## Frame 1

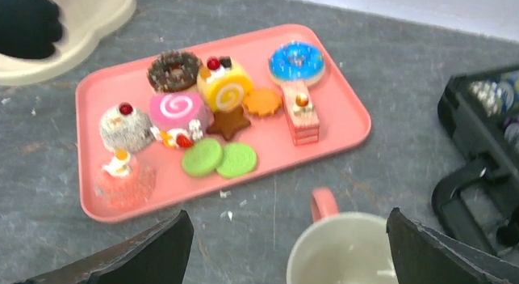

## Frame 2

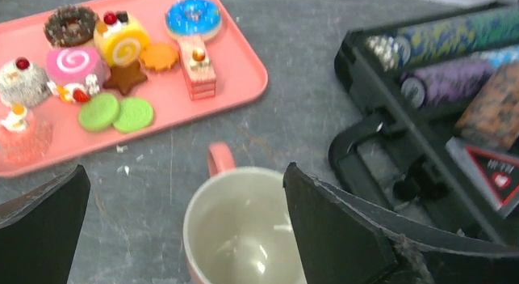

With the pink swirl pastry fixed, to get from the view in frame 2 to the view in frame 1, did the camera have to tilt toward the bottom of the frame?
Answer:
no
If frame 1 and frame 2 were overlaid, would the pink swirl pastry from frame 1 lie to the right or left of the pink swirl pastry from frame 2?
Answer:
right
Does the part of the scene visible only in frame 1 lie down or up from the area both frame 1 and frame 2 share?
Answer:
up
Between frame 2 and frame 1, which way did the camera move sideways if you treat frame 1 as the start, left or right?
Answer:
right
